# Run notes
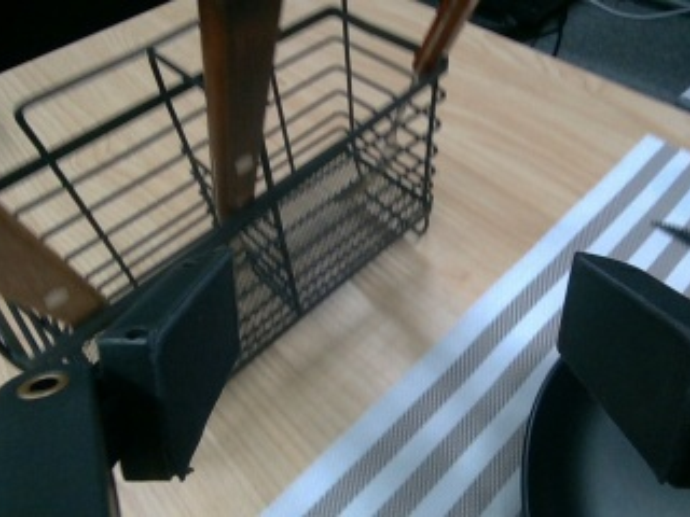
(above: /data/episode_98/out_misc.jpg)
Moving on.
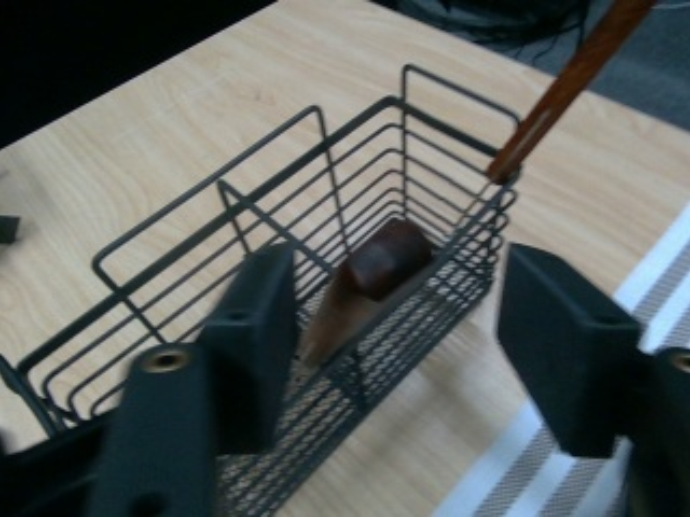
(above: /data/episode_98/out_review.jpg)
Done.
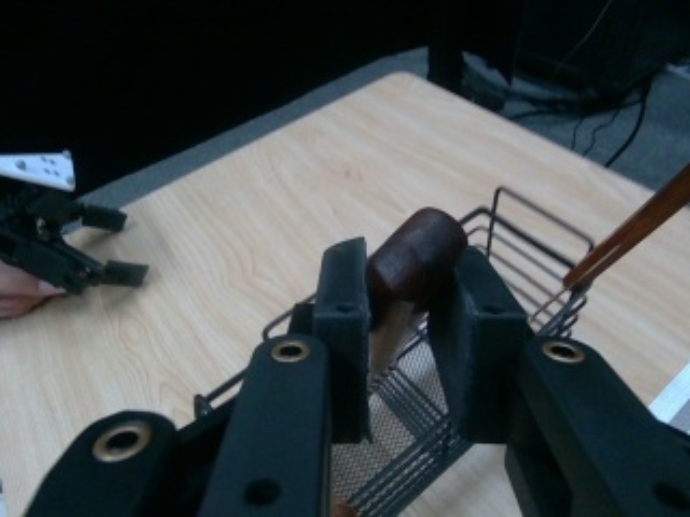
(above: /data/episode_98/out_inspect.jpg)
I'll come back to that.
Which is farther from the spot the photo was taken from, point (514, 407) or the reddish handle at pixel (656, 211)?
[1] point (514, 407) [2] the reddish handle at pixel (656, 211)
[2] the reddish handle at pixel (656, 211)
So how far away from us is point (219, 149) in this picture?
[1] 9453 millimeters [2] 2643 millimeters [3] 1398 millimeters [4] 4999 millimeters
[3] 1398 millimeters
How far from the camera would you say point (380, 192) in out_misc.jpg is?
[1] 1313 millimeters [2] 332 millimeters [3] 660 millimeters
[2] 332 millimeters
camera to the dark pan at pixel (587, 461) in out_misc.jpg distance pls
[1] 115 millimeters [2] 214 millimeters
[2] 214 millimeters
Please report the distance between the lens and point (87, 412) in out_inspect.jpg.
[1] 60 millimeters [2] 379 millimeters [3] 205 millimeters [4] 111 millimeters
[2] 379 millimeters
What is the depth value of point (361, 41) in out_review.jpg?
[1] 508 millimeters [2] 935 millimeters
[1] 508 millimeters
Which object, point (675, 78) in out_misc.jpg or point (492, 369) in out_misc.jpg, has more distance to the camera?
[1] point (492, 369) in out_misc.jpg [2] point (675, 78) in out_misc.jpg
[2] point (675, 78) in out_misc.jpg
